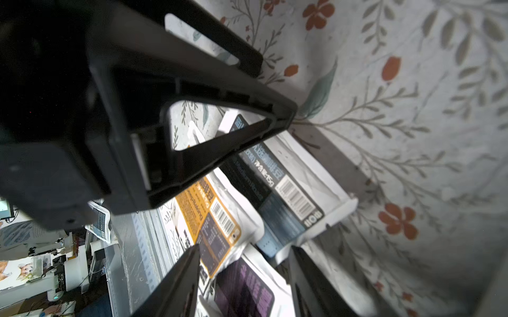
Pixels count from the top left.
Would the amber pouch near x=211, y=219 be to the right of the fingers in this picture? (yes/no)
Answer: no
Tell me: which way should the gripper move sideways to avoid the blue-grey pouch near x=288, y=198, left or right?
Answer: left
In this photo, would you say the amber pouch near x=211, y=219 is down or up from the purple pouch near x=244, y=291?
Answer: up
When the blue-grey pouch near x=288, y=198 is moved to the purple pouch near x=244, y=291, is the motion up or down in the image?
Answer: down
